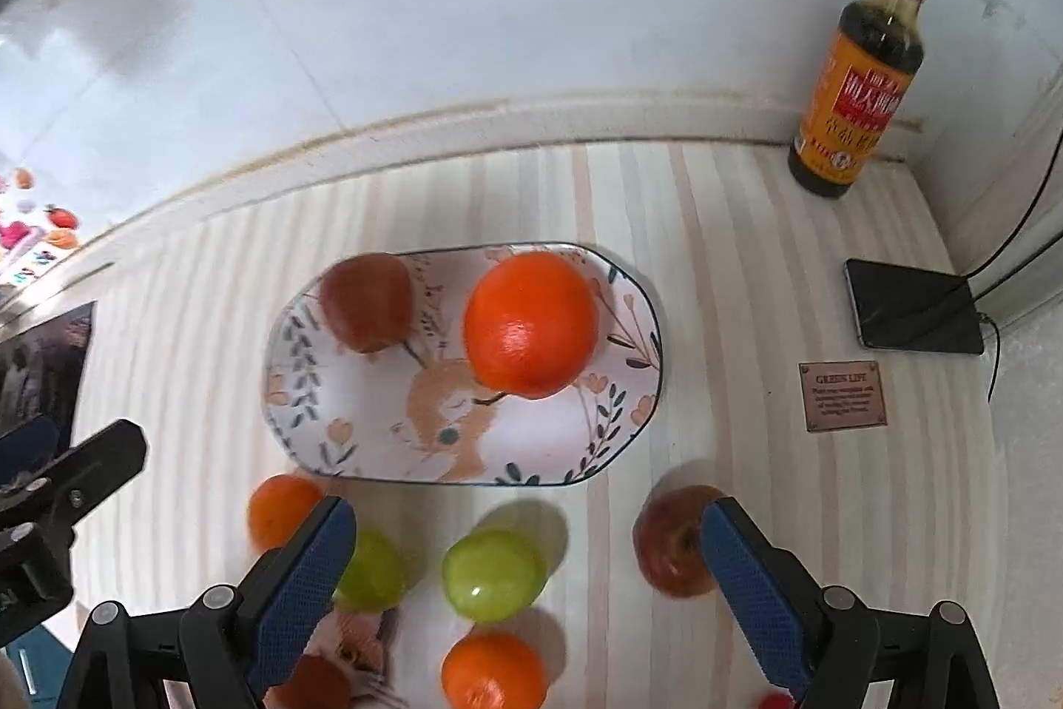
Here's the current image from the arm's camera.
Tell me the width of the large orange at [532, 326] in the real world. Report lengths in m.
Roughly 0.074 m.
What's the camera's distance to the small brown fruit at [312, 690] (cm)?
Roughly 22.6 cm.
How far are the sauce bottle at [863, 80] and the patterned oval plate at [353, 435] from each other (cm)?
Roughly 43.6 cm.
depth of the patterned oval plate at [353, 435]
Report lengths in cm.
Roughly 30.4 cm.
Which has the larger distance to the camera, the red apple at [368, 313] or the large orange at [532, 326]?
The red apple.
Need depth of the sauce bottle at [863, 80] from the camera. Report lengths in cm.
Roughly 19.3 cm.
